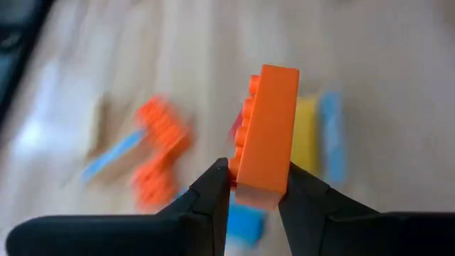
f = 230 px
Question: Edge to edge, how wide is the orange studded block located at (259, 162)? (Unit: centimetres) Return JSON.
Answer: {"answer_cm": 2.5}

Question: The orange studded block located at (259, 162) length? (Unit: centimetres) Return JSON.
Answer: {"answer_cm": 6.8}

